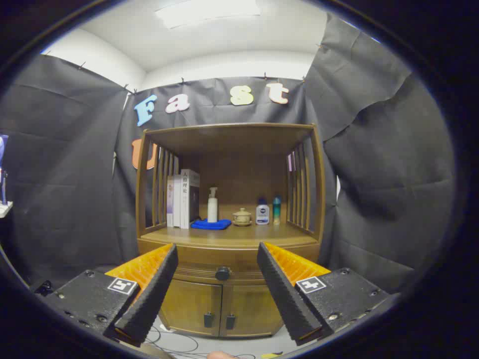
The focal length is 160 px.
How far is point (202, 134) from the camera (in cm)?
52.4
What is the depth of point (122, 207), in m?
1.168
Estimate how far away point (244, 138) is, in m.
0.554
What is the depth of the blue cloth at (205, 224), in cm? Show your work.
Real size ≈ 15.9 cm
Opposite edges: (191, 224), (230, 224)
Size in pixels = 230 - 191 = 39 px
Distance = focal length × real size / size in pixels = 160 × 15.9 / 39 = 65.2 cm
